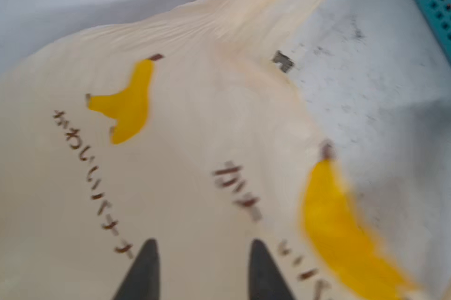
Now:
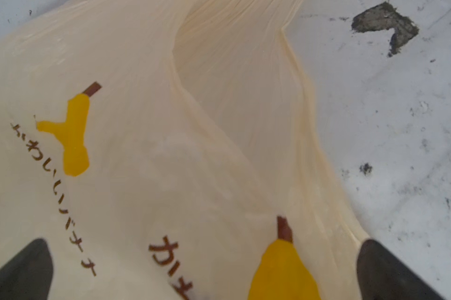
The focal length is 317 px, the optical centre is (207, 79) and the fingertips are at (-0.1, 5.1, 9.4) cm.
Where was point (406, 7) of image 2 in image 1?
[286, 50]
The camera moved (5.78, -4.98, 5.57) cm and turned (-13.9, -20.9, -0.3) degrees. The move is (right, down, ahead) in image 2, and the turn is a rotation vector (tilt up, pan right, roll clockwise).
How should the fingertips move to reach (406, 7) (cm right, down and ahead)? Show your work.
In image 1: (286, 50)
Lens distortion: small
Without the rotation = (286, 50) rotated by (13.9, 20.9, 0.3) degrees = (439, -45)
Disparity in y = -45 - 7 = -52 px
Pixels from centre = -45 - 79 = -124 px
Depth = (focal length * move down - pixels from centre * move ahead) / disparity = (317 * (-4.98) - (-124) * 5.57) / (-52) = (-1578.66 - (-690.68)) / (-52) = -887.98 / (-52) = 17.1 cm
Right of the camera ~ 10.8 cm
Down from the camera ~ -3.7 cm
Offset = (right, down, depth) - fingertips = (10.8, -3.7, 17.1) - (-0.1, 5.1, 9.4) = (10.9, -8.8, 7.7) cm
Would the fingertips close on that exact spot? no
